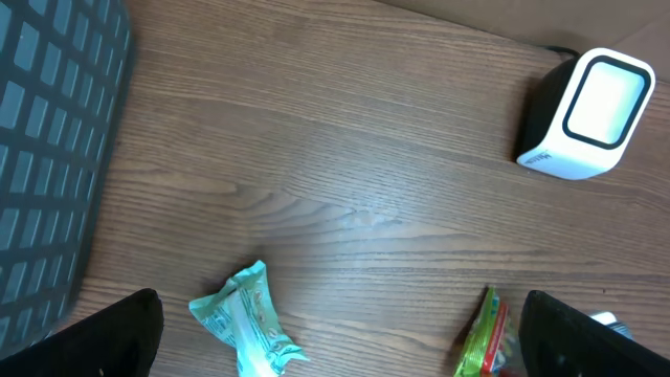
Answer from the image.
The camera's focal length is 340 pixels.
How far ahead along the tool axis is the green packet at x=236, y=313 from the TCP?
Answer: 0.159 meters.
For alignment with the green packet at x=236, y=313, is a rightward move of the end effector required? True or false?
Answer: false
